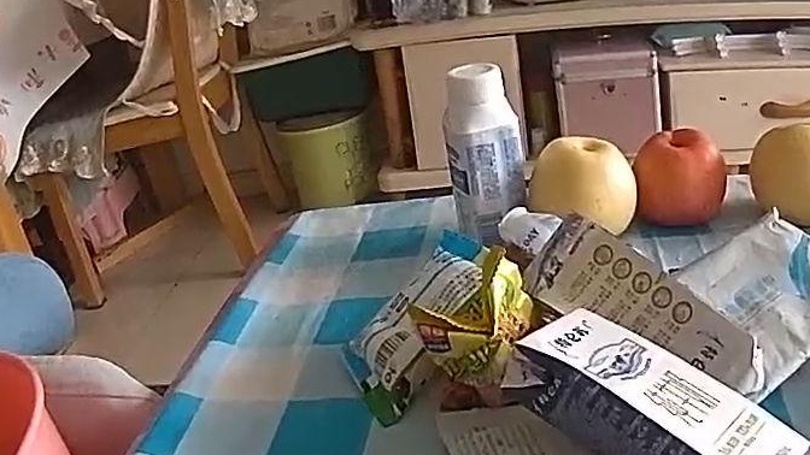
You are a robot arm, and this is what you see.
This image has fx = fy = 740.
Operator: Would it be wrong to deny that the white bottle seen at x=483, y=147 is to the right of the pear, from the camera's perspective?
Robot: No.
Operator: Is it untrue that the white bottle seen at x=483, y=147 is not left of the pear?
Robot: Yes.
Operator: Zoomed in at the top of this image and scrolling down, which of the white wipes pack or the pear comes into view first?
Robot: The pear.
